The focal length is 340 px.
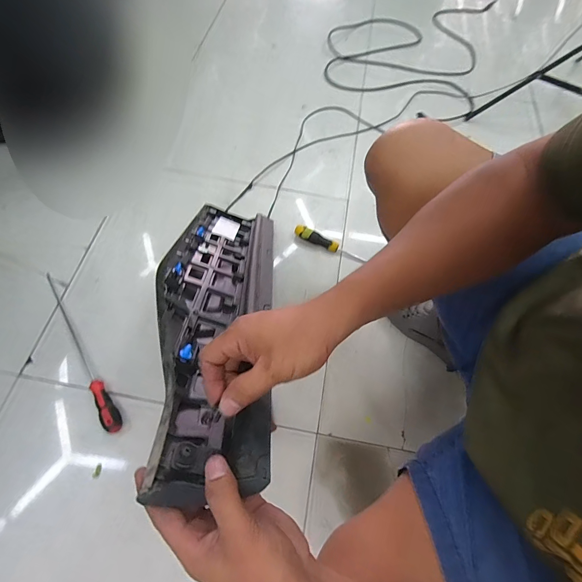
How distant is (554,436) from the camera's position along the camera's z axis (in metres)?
0.268

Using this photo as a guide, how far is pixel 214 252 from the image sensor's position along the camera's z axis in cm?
67.6

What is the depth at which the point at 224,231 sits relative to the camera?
2.466 feet

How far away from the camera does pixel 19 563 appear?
538 mm

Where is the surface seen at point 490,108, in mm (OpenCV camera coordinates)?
(656, -602, 1119)

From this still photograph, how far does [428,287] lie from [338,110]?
3.318 ft

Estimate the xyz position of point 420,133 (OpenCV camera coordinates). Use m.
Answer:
(0.155, -0.189, 0.408)

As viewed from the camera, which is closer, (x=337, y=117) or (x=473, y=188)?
(x=473, y=188)

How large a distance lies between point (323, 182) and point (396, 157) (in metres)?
0.587

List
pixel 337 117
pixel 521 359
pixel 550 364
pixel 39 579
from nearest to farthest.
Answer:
pixel 550 364
pixel 521 359
pixel 39 579
pixel 337 117

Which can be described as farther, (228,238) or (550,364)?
(228,238)

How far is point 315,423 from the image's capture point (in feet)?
2.181

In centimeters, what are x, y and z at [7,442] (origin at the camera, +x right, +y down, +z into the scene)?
(-53.3, 28.4, 63.5)

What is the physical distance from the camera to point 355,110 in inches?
47.30

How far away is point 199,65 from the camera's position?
1.280 m

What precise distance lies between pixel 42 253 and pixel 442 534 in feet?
3.092

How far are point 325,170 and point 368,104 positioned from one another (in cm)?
39.3

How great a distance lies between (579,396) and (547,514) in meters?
0.090

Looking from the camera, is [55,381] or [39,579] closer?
[39,579]

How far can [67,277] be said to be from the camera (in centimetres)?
78.7

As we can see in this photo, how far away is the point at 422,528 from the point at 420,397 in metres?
0.401

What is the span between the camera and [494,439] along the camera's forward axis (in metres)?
0.323

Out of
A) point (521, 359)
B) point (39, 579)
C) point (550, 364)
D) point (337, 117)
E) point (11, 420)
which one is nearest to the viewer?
point (550, 364)
